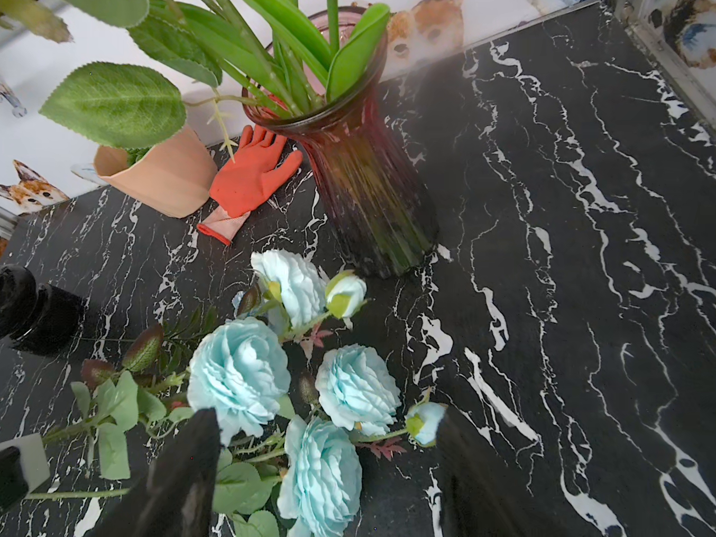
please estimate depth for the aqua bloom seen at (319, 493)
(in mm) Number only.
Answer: 242
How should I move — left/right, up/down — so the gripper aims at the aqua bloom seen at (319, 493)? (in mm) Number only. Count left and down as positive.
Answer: [+7, +174]
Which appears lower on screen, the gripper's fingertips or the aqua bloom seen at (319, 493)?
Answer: the aqua bloom seen at (319, 493)
